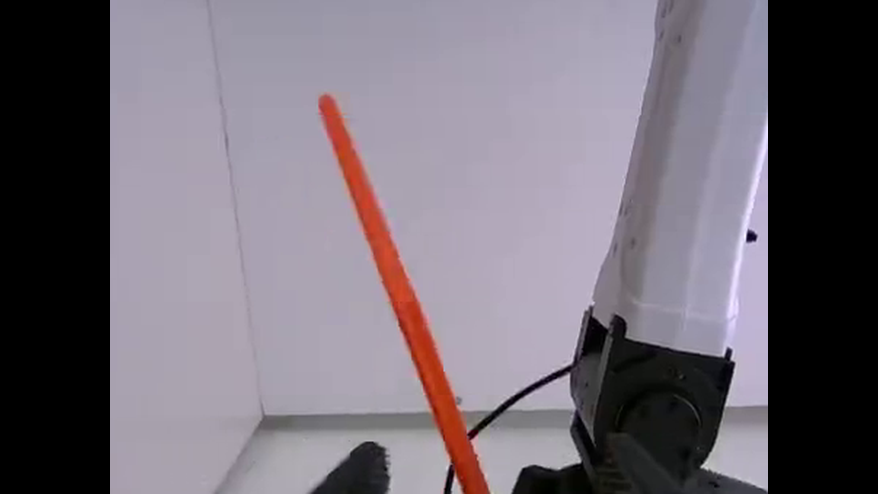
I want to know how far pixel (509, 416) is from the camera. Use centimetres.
Estimated at 92.3 centimeters.
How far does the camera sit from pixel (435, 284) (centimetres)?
84.3 centimeters, roughly.
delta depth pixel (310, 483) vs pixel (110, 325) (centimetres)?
The gap is 25.0 centimeters.
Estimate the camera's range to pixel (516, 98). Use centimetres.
Approximately 76.4 centimeters.
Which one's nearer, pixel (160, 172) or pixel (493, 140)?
The closer one is pixel (160, 172).
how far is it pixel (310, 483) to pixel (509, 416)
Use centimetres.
Looks like 32.3 centimeters.
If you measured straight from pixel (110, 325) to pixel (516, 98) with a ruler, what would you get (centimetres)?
They're about 53.3 centimeters apart.
